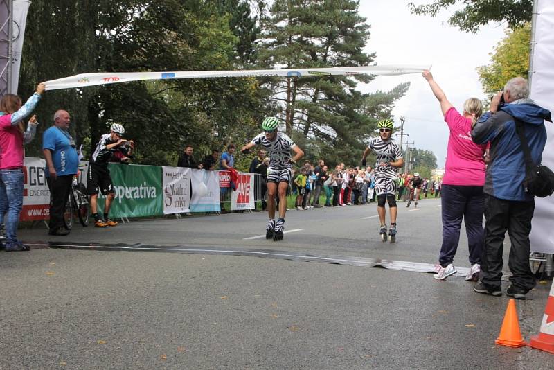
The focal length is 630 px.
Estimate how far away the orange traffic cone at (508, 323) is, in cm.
444.5
